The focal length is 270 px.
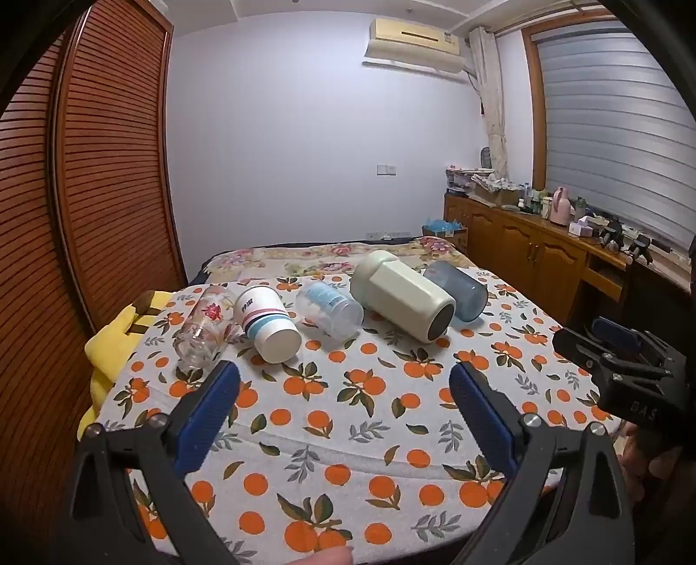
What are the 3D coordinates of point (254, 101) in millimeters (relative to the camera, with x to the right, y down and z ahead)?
(-734, -1501, 1663)

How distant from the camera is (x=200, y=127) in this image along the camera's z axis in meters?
1.657

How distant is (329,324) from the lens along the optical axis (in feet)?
1.068

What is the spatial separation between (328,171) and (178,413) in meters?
2.231

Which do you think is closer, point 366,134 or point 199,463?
point 199,463

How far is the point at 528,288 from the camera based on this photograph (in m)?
1.411

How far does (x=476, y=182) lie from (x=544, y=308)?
3.532ft

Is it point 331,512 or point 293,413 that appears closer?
point 331,512

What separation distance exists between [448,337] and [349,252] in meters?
1.137

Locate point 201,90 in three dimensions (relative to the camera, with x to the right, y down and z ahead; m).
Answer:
(-1.193, -1.642, 1.497)

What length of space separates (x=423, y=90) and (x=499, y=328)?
2390 millimetres

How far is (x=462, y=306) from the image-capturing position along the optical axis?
35.5 cm

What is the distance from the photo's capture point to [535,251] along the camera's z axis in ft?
4.301

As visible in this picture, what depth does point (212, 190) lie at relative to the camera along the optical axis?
1.921 metres

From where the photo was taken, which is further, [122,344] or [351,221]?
[351,221]

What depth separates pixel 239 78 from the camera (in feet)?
5.032

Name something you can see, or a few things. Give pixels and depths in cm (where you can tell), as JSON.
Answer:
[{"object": "large cream cup", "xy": [403, 296], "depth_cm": 32.6}, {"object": "wooden cabinet", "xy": [539, 253], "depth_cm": 128.6}, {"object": "slatted wooden wardrobe", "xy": [100, 174]}, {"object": "floral bed", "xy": [339, 254], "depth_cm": 141.6}, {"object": "yellow cloth", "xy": [109, 343]}, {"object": "orange-print cloth", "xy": [348, 435], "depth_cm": 21.5}]

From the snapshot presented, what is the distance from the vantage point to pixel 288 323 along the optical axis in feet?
0.967
